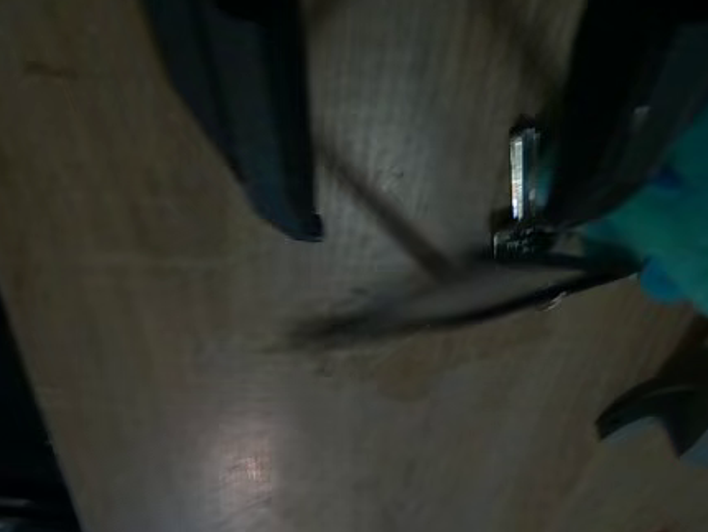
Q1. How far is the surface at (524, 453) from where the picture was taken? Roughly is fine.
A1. 34 centimeters

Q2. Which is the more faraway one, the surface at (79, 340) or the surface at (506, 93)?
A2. the surface at (79, 340)

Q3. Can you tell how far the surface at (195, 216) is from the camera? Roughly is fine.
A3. 22 centimeters

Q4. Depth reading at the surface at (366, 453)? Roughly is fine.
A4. 33 centimeters

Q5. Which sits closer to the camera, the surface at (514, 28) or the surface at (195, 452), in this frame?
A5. the surface at (514, 28)

